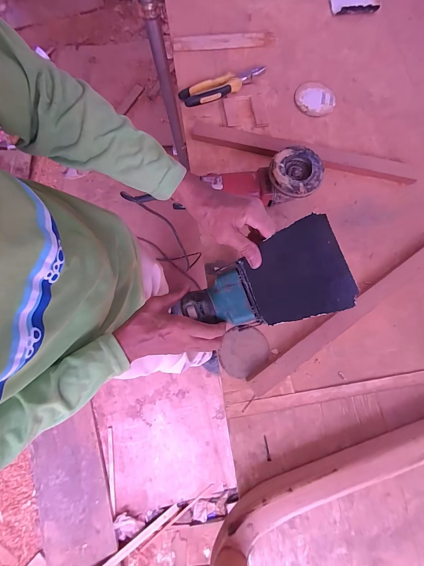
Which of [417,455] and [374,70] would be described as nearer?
[417,455]

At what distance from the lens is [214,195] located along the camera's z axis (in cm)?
34.8

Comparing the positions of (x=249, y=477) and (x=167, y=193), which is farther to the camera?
(x=249, y=477)

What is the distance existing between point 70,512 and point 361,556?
1300 millimetres

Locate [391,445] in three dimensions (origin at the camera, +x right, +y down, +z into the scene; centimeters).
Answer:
(28.5, 25.6, 42.8)

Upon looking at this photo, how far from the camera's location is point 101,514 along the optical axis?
122.5cm

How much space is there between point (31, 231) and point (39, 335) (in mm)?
110

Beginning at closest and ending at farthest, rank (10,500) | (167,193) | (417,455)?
(167,193), (417,455), (10,500)

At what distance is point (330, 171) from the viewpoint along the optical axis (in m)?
0.533

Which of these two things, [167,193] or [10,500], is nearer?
[167,193]

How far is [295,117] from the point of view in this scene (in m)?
0.558

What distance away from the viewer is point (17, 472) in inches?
49.73

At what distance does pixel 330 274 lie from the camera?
294mm

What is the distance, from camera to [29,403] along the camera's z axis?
12.73 inches

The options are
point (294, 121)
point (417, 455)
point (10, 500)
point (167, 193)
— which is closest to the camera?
point (167, 193)

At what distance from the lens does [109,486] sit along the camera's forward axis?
1265 millimetres

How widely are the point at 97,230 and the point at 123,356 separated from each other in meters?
0.228

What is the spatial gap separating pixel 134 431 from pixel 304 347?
115.6 cm

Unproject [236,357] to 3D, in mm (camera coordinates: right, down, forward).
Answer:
(45, 131, 480)

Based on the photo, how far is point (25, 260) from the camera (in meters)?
0.259

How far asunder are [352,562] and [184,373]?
970 millimetres

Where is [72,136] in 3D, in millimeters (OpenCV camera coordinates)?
(-166, -176, 309)

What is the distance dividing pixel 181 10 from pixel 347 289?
2.596 feet
